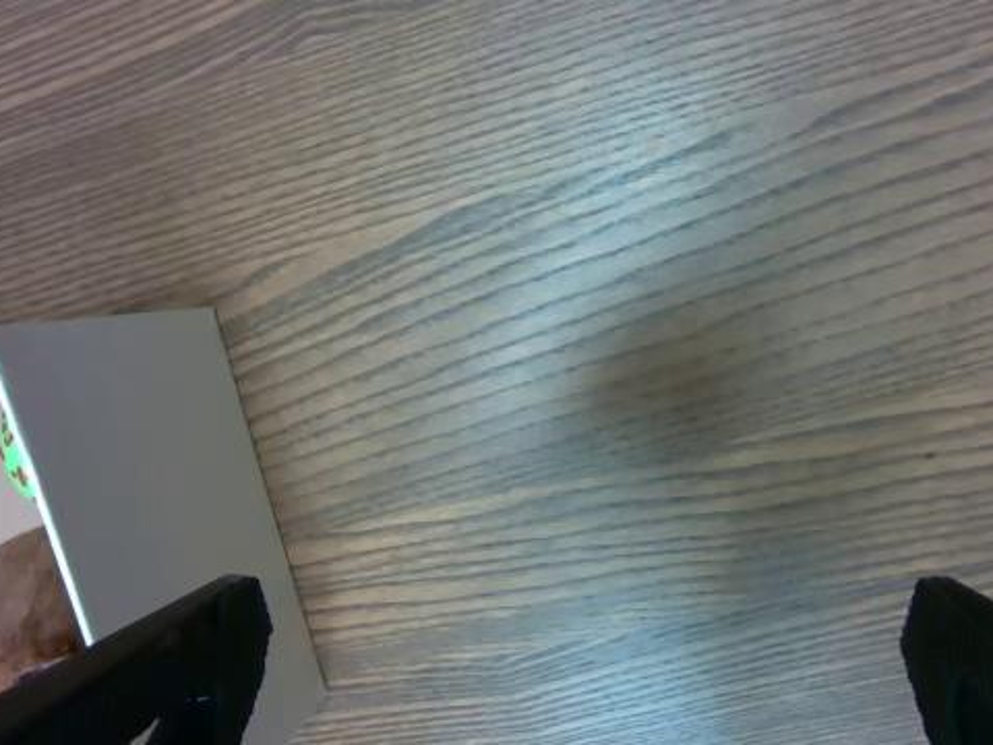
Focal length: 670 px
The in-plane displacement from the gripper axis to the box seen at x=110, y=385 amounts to 15.8cm to the left and 2.7cm down.
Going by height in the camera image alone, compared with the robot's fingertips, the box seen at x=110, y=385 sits higher.
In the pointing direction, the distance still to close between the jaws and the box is 13.0cm.
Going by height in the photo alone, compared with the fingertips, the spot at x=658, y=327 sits higher.
